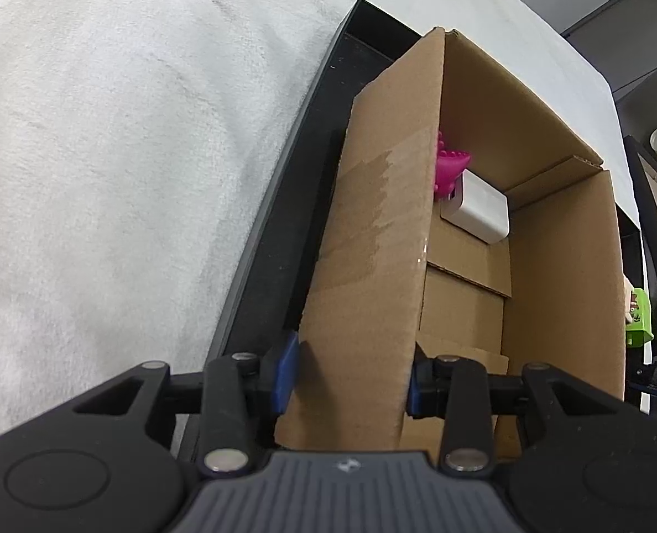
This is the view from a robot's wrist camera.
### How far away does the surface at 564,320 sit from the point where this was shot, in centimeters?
20.7

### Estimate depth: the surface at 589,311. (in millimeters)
195

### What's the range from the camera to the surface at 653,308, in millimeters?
488

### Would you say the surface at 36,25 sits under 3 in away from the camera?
no

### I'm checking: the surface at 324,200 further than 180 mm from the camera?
yes

